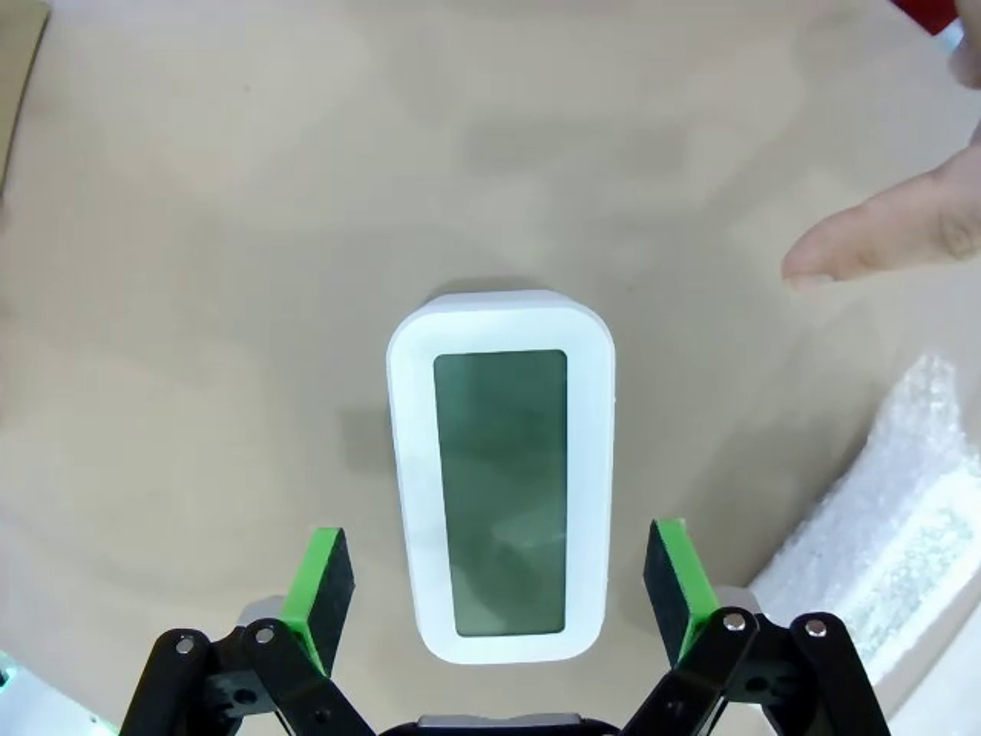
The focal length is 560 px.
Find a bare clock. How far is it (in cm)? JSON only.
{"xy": [498, 476], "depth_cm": 17.8}
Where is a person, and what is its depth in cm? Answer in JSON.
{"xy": [905, 238], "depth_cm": 19.5}
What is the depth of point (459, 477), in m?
0.18
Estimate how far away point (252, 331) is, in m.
0.21
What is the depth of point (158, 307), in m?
0.21
